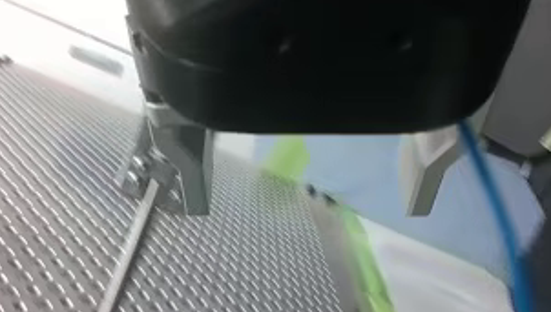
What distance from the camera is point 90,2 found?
50.30 inches

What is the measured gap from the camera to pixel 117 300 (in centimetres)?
25.0

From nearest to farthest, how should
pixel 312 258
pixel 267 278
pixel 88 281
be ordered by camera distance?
1. pixel 88 281
2. pixel 267 278
3. pixel 312 258

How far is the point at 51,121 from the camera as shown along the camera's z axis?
25.66 inches

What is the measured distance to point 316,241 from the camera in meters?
0.64

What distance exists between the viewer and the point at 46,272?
0.35m

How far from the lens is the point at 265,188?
2.553ft

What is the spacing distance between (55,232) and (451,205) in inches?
34.85

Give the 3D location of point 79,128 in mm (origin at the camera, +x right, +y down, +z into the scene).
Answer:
(-239, -33, 673)

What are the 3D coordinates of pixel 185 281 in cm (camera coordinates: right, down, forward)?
(-6.8, 9.5, 41.2)

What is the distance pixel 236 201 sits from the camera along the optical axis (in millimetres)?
658

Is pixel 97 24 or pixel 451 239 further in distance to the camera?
pixel 97 24

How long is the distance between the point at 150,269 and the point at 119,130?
1.202 ft

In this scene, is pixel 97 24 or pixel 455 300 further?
pixel 97 24

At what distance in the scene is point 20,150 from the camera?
0.52 m

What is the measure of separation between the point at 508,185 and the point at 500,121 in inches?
6.24

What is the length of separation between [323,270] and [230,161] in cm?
32.3
